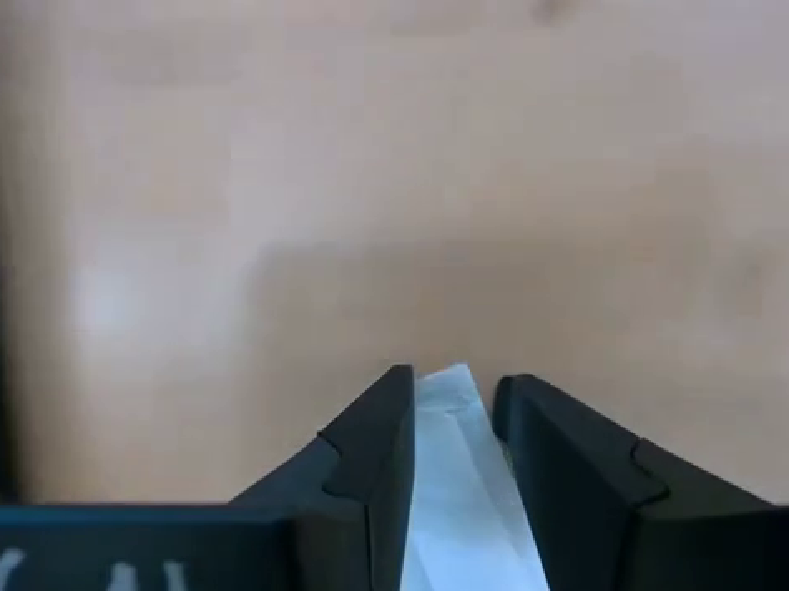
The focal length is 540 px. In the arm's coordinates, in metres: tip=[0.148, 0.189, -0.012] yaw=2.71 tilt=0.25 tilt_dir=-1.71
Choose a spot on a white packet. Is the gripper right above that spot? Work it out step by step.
White packet: pixel (455, 482)
Spot straight below the gripper: (470, 397)
Error right in the image: about -0.003 m
Error up in the image: about -0.017 m
Image right, in the arm's axes = (cos(yaw), sin(yaw)) = (cos(2.71), sin(2.71)) = (-0.908, 0.418)
Image up, in the arm's axes = (-sin(yaw), cos(yaw)) = (-0.418, -0.908)
Move = error right * image right + error up * image up = -0.003 * (-0.908, 0.418) + (-0.017) * (-0.418, -0.908) = (0.010, 0.014) m
Goal = tip + move = (0.148, 0.189) + (0.010, 0.014) = (0.158, 0.203) m
Distance to move = sqrt(0.010^2 + 0.014^2) = 0.017 m
Lined up (within 0.02 m)? 0.017 < 0.02, so yes
